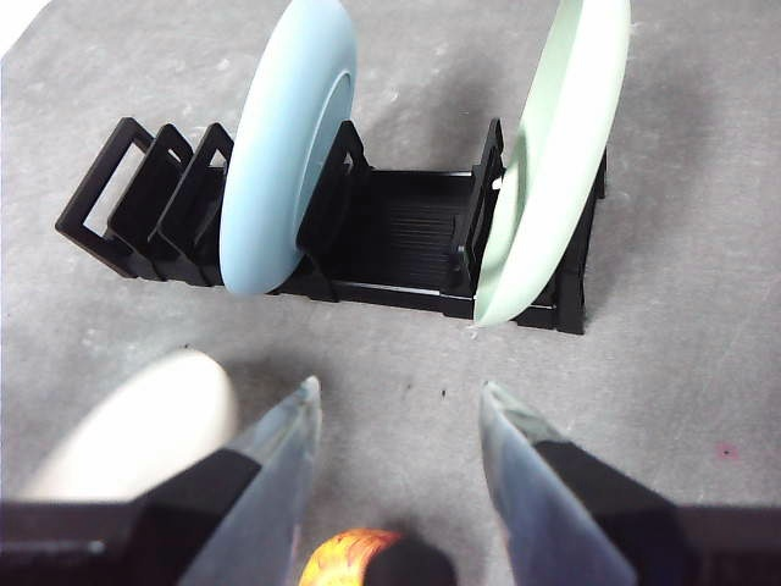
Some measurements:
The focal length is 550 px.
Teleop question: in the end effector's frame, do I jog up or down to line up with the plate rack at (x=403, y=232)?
down
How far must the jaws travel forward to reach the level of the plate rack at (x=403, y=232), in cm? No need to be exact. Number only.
30
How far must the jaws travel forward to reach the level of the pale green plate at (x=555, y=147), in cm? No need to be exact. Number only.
10
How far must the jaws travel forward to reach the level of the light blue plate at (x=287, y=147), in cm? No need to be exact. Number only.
17
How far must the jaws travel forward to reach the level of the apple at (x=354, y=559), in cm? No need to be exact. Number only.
9
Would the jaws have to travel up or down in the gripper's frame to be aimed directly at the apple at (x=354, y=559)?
down
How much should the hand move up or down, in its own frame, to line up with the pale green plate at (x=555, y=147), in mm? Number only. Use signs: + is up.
48
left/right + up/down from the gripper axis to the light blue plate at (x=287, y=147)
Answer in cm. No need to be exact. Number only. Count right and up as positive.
(-6, 4)
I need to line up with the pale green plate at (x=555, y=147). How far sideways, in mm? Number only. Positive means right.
59
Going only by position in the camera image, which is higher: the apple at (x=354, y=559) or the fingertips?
the fingertips
